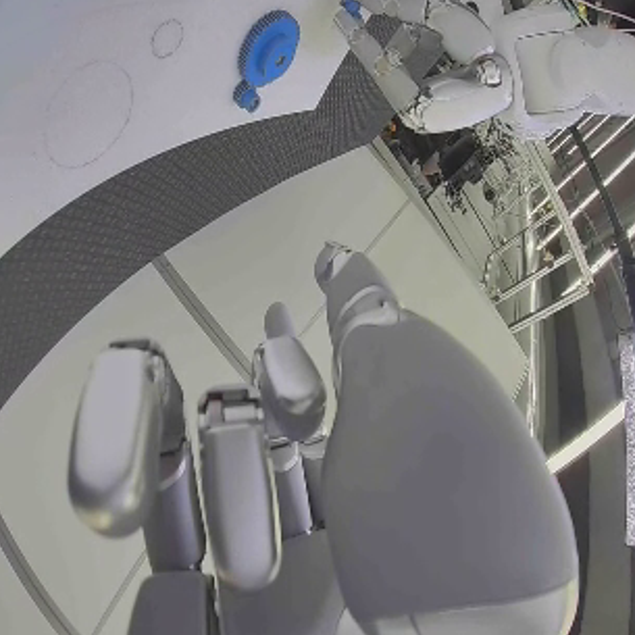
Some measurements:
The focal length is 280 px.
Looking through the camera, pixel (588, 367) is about 1537 mm away.
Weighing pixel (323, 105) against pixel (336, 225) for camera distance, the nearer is pixel (323, 105).
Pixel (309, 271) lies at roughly 1087 mm from the camera.
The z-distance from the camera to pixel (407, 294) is 1072 mm.
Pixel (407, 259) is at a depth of 1080 mm.
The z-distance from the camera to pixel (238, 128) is 276 mm.
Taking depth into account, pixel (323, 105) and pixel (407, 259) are 797 mm apart.
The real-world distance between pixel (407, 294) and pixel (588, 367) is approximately 1890 mm.
